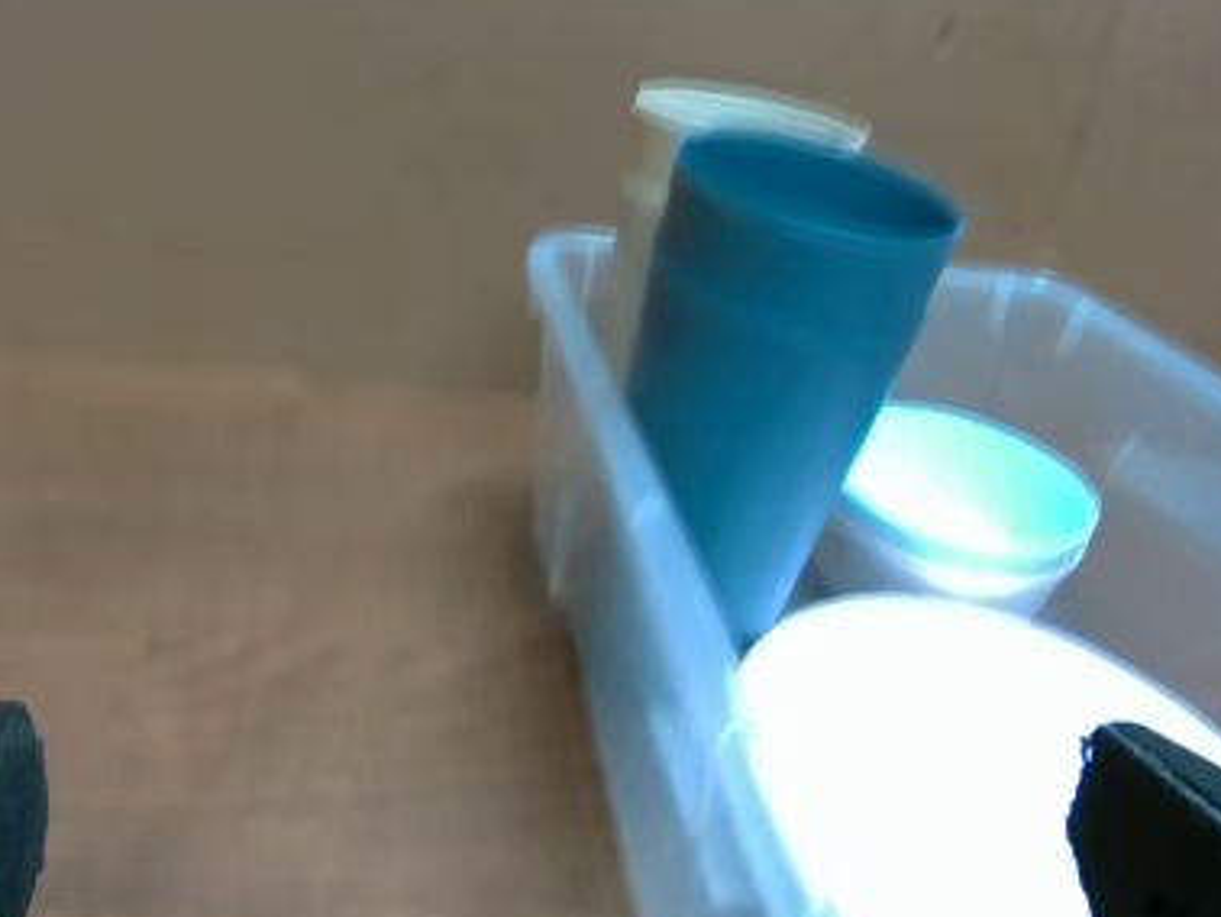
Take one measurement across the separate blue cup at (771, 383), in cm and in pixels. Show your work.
Real size ≈ 7.7 cm
Edge pixels: (639, 325), (867, 426)
Size in the image = sqrt((867 - 639)^2 + (426 - 325)^2) = 249 px
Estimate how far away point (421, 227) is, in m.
0.594
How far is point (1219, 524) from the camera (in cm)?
41.7
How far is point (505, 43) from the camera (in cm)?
55.4
